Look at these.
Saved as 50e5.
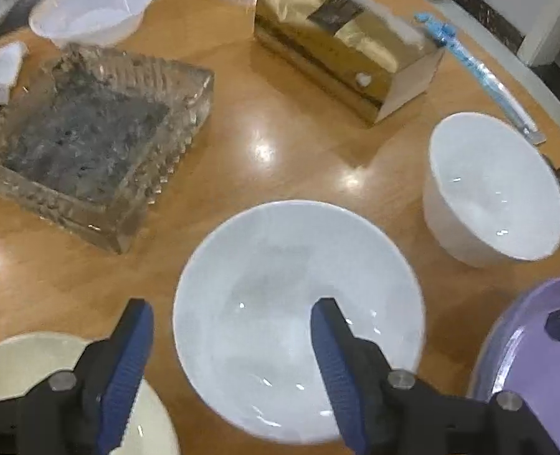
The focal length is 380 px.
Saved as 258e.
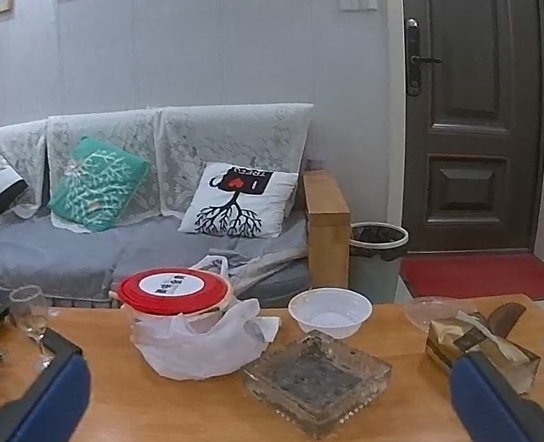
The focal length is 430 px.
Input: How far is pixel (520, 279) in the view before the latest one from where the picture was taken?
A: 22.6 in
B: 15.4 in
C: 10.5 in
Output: C
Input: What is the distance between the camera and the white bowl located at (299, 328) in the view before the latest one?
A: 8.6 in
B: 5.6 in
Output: A
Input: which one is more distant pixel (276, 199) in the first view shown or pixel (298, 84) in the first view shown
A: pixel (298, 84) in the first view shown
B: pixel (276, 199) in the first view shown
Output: A
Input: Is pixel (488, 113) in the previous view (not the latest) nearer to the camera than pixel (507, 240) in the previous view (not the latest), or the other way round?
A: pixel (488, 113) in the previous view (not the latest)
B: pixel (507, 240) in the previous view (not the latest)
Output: B
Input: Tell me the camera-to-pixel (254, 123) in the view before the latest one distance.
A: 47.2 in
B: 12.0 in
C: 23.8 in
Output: B
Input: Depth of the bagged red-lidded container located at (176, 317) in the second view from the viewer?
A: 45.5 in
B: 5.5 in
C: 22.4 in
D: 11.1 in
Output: C
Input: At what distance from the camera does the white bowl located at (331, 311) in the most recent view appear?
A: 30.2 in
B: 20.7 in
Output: A
